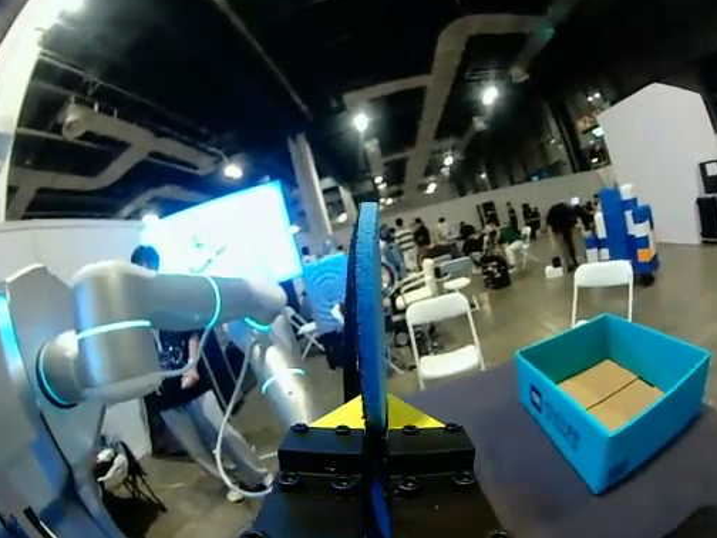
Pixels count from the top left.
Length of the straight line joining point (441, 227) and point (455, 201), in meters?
0.75 m.

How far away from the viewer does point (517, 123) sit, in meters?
5.97 m.

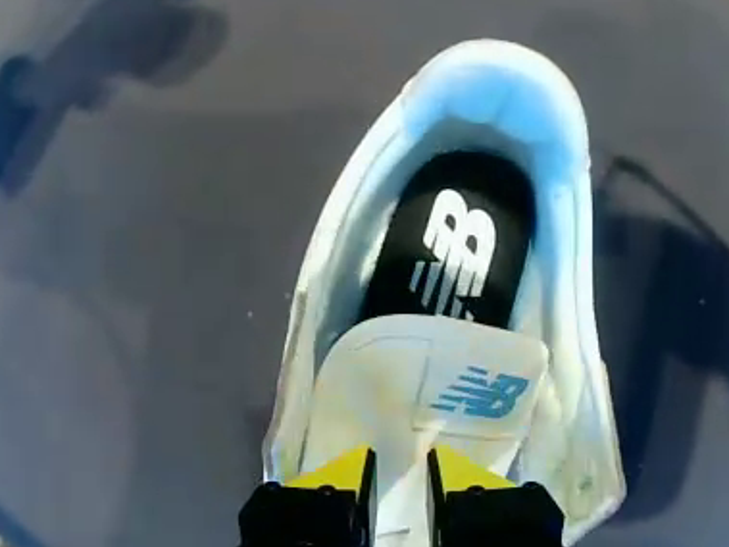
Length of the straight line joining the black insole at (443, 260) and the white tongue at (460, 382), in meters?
0.04 m.

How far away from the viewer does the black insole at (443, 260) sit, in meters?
0.13 m.

